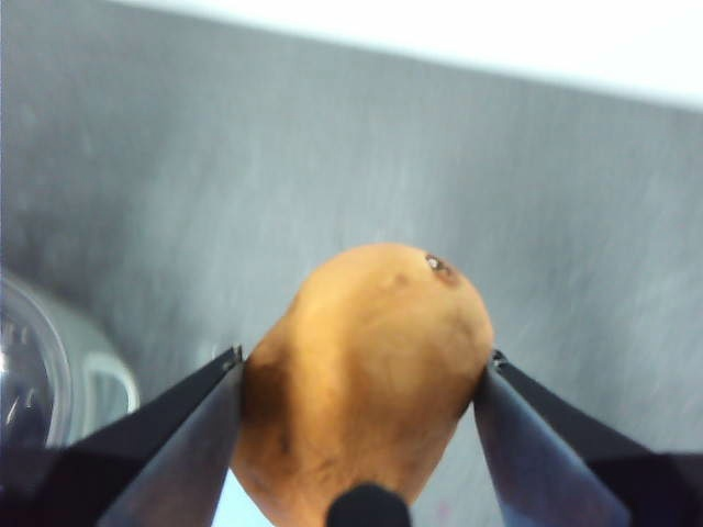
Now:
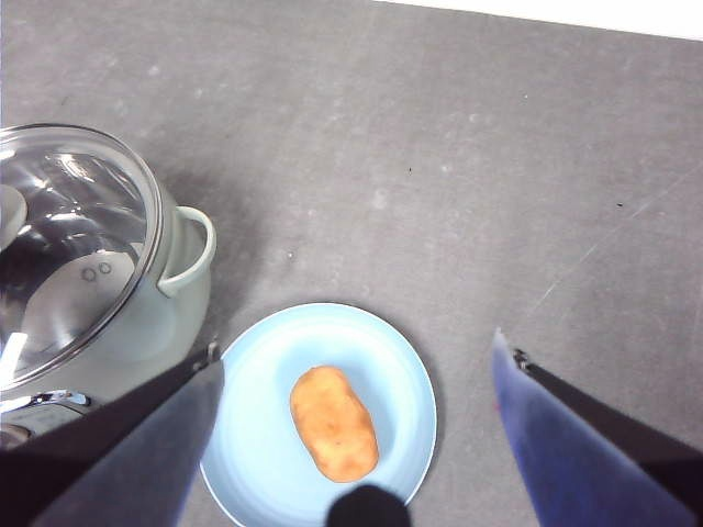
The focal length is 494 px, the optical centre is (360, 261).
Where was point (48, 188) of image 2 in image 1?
out of view
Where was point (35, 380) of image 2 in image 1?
out of view
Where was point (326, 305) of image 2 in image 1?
hidden
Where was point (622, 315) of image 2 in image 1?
hidden
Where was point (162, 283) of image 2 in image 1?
hidden
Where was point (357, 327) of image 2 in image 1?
hidden
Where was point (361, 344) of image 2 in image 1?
hidden
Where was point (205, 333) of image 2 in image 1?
hidden
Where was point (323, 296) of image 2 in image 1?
hidden
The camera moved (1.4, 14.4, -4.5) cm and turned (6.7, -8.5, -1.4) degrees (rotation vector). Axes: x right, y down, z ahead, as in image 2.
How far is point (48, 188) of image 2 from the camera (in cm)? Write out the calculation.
Match in image 1: out of view, so can't triangulate
Depth by eye ≈ 44.4 cm
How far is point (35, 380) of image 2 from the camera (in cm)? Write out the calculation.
Match in image 1: out of view, so can't triangulate
Depth by eye ≈ 31.7 cm
